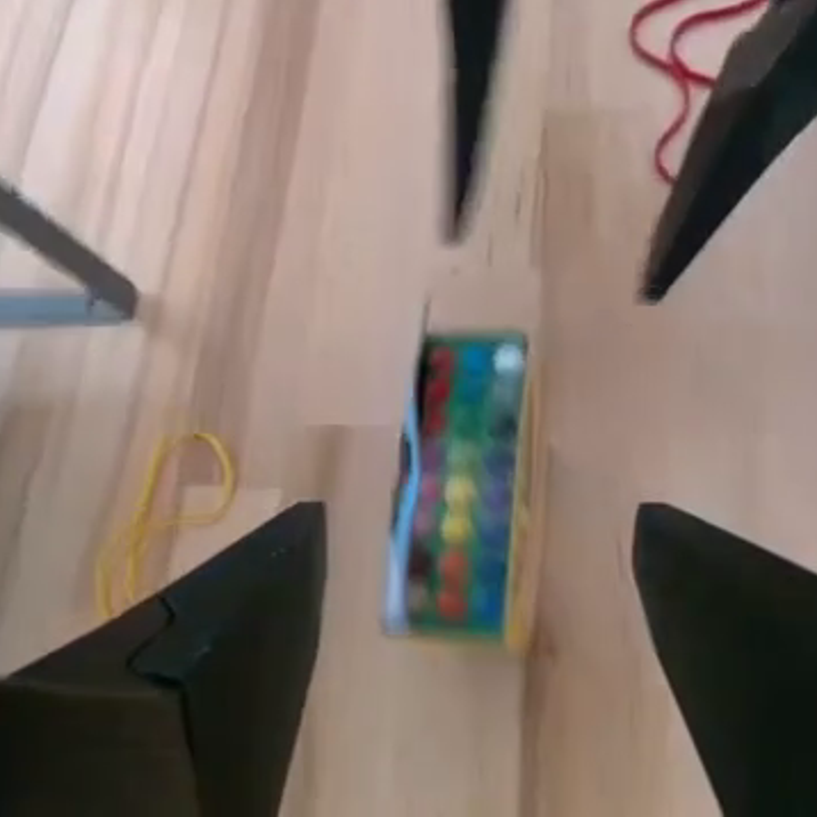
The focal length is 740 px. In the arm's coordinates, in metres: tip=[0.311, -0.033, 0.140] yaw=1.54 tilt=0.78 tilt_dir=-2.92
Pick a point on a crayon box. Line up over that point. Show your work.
Crayon box: pixel (459, 489)
Going straight down, the gripper lands at: (561, 645)
Gap right in the picture ≈ -0.013 m
Gap up in the picture ≈ 0.025 m
Picture right, in the arm's axes = (cos(yaw), sin(yaw)) = (cos(1.54), sin(1.54)) = (0.031, 1.000)
Picture up, in the arm's axes = (-sin(yaw), cos(yaw)) = (-1.000, 0.031)
Move = gap right × picture right + gap up × picture up = -0.013 × (0.031, 1.000) + 0.025 × (-1.000, 0.031) = (-0.025, -0.012) m
Goal = tip + move = (0.311, -0.033) + (-0.025, -0.012) = (0.286, -0.045) m
Distance to move = √((-0.025)² + (-0.012)²) = 0.028 m
Lined up before the move (within 0.02 m)? 0.028 ≥ 0.02, so no
